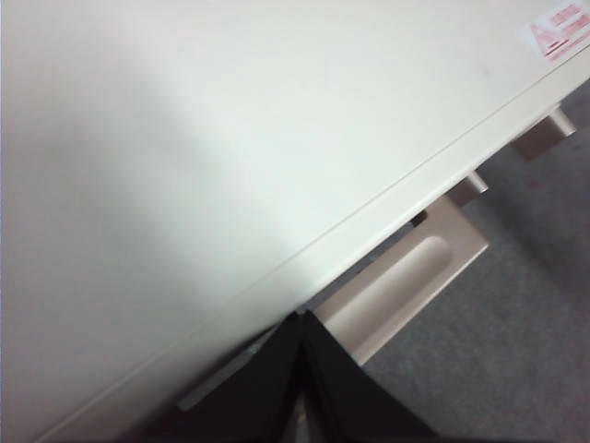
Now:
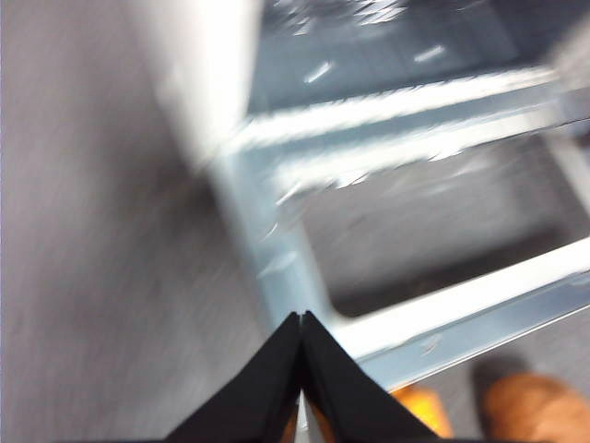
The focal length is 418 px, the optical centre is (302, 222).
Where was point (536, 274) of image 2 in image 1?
out of view
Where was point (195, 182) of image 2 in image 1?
out of view
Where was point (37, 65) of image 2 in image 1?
out of view
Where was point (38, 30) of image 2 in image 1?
out of view
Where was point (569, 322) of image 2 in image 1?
out of view
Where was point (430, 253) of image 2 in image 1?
out of view
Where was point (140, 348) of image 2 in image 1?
out of view
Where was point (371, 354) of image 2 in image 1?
out of view
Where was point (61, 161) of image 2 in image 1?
out of view
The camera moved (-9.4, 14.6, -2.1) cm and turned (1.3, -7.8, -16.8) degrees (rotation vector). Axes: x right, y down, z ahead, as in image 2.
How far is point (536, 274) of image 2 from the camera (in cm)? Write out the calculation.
Same point in image 1: out of view, so can't triangulate
Depth: about 28.2 cm
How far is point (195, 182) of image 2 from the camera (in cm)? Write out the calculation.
Same point in image 1: out of view, so can't triangulate
Depth: about 28.9 cm
